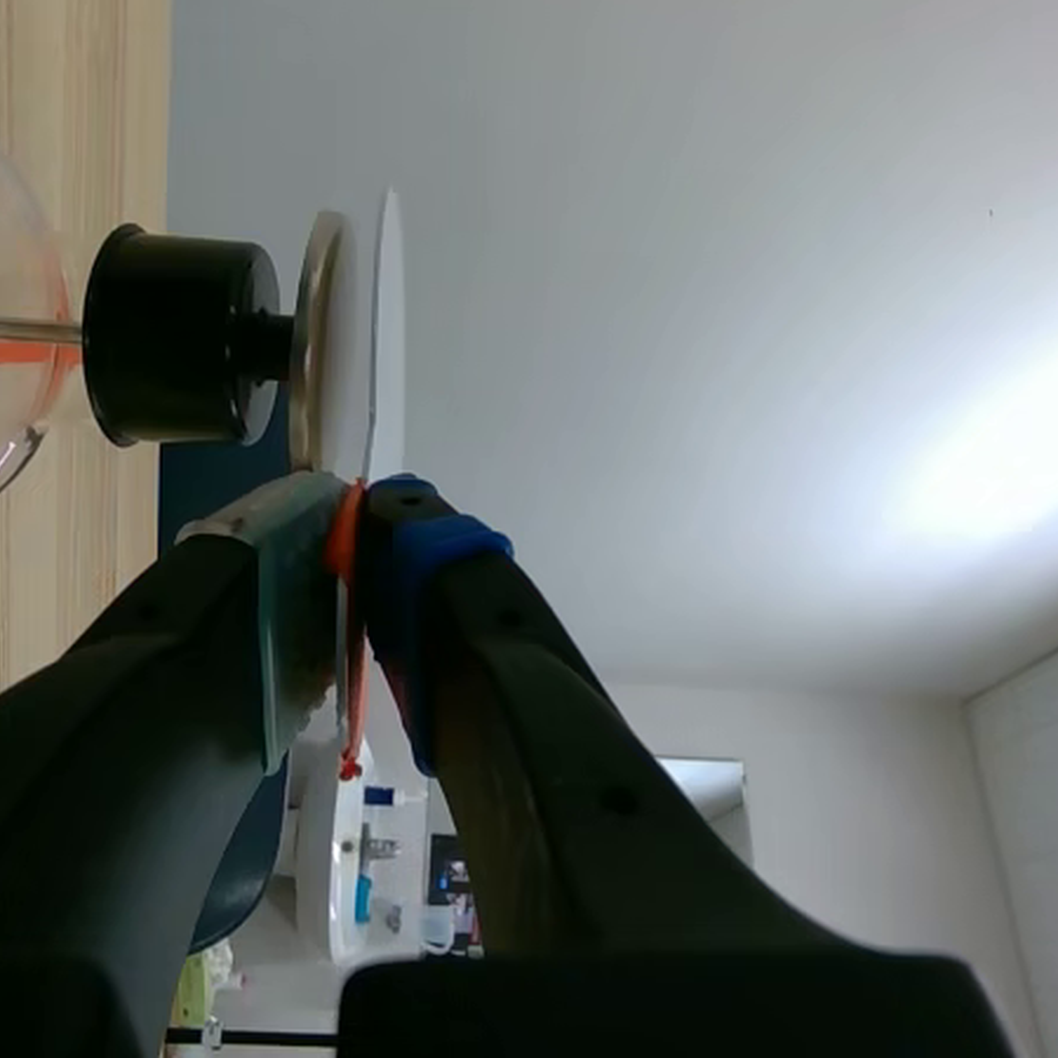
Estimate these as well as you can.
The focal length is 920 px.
If I'm looking through this camera, how far away is the metal cap?
Answer: Maybe 15.1 cm.
Looking at the black stopper, how wide is it?
Answer: My estimate is 3.4 cm.
